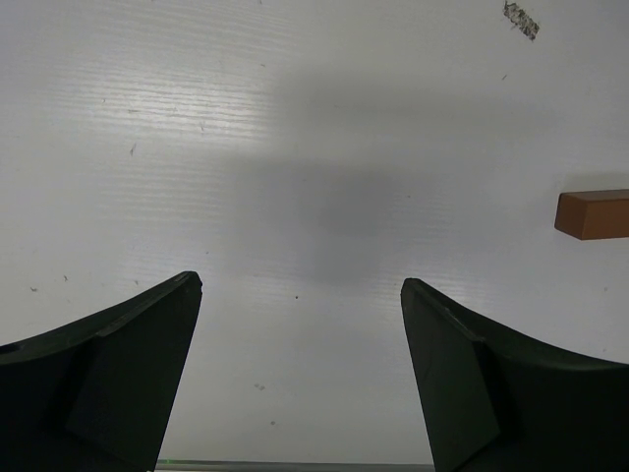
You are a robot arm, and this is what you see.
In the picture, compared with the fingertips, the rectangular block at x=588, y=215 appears higher.
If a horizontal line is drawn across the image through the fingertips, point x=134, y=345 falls below it.
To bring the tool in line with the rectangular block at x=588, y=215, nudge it right.
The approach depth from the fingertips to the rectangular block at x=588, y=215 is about 11 cm.
